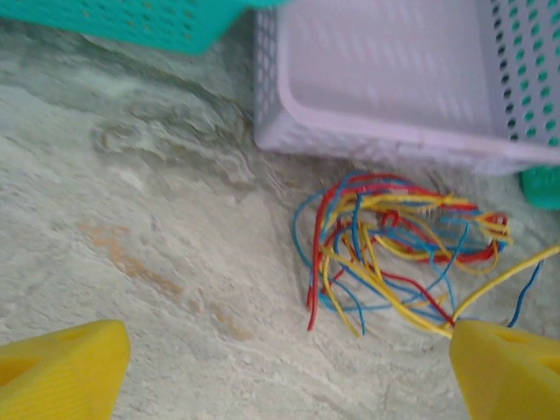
For this image, is the surface at (206, 87) less than 5 inches away from the camera? Answer yes or no. No.
depth check: the surface at (201, 281) beyond the surface at (248, 38)? Answer yes or no. No.
Quick check: how far is the surface at (325, 268) from the surface at (44, 244)? 6.7 inches.
How far is the surface at (325, 268) from where the picture was taken? 9.2 inches.
whats closer to the camera the surface at (264, 333) or the surface at (44, 244) The surface at (44, 244).
Depth to the surface at (25, 220), please. 7.5 inches.
